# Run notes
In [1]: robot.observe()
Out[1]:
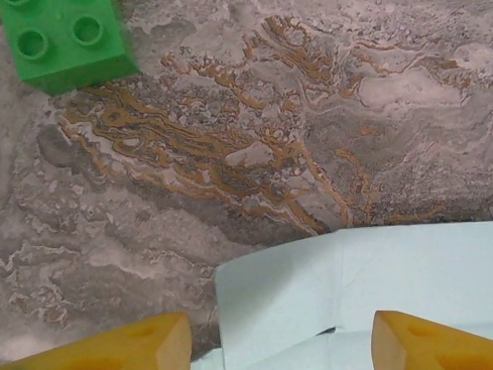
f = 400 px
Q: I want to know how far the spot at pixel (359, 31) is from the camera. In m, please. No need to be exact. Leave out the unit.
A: 0.14
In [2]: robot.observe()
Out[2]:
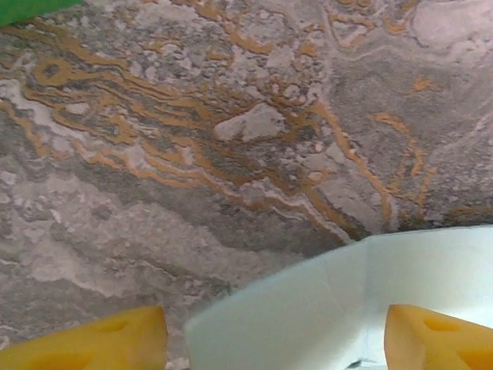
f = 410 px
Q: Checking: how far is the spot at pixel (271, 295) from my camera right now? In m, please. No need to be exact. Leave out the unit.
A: 0.09
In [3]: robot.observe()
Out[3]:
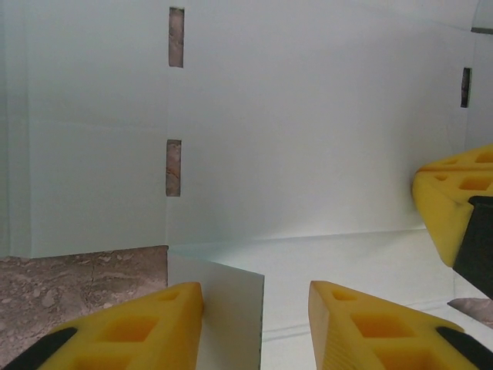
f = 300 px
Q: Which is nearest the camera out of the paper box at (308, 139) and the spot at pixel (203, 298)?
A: spot at pixel (203, 298)
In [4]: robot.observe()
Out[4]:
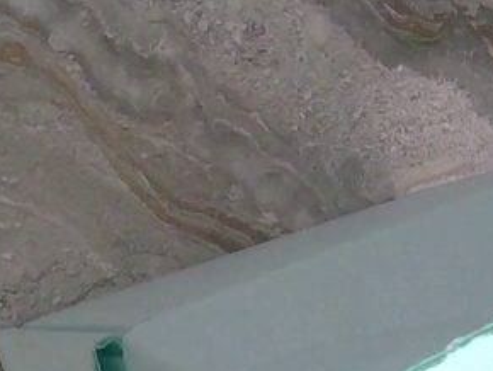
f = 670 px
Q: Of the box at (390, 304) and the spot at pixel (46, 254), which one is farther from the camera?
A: spot at pixel (46, 254)
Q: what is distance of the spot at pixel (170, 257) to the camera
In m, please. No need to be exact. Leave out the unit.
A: 0.21
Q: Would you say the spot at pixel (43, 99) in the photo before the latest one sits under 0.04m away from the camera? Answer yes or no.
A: No
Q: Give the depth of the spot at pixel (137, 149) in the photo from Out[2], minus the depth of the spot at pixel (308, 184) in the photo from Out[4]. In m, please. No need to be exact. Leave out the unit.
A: -0.14
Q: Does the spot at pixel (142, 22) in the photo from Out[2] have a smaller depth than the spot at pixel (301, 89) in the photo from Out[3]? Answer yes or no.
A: Yes
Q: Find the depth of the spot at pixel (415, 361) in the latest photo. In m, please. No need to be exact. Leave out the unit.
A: 0.09
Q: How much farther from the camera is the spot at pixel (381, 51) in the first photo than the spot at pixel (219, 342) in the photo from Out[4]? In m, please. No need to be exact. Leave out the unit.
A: 0.05
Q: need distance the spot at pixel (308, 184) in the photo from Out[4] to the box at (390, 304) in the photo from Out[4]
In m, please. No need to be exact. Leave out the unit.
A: 0.15
